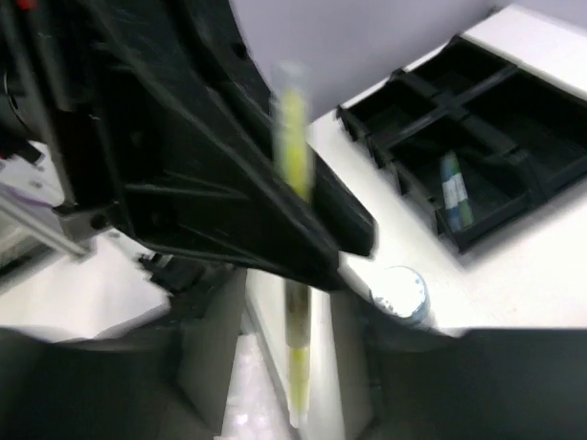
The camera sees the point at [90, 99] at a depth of 12 centimeters.
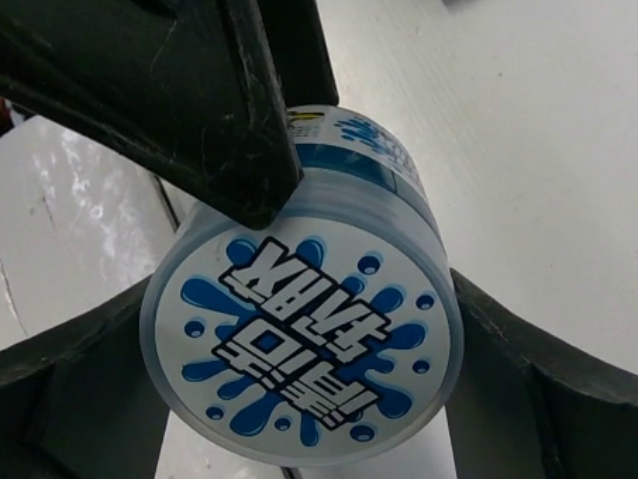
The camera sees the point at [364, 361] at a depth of 11 centimeters.
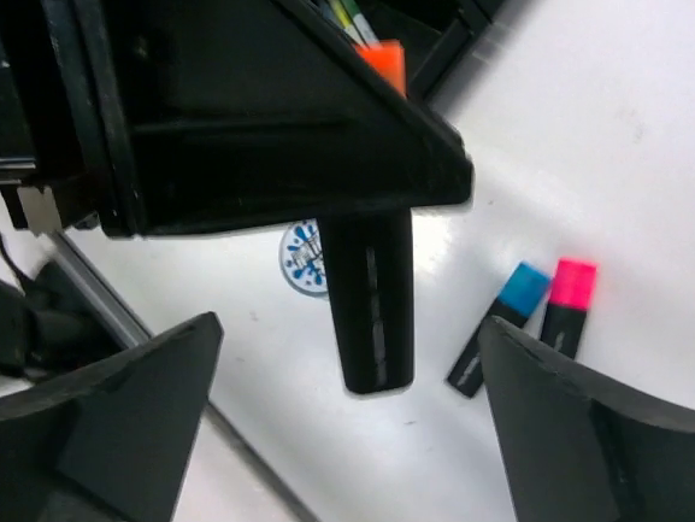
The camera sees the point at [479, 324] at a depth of 34 centimeters.
